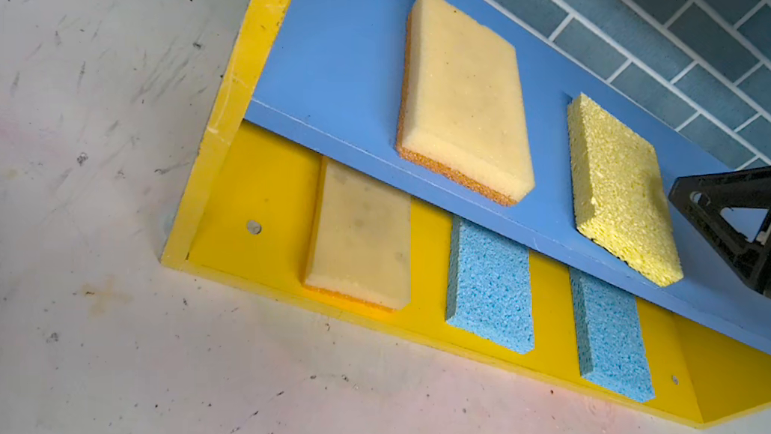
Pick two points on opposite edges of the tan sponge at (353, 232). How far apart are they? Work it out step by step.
True size ≈ 6.8 cm
Endpoints: (316, 227), (410, 242)
Size in pixels = sqrt((410 - 316)^2 + (242 - 227)^2) = 95 px
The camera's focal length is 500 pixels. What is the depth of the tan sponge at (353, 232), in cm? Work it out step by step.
Depth = focal length * true size / size in pixels = 500 * 6.8 / 95 = 35.8 cm
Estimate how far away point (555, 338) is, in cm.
44.0
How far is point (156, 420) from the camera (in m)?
0.258
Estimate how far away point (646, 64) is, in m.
0.580
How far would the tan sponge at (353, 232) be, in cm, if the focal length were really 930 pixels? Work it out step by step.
Depth = focal length * true size / size in pixels = 930 * 6.8 / 95 = 66.6 cm
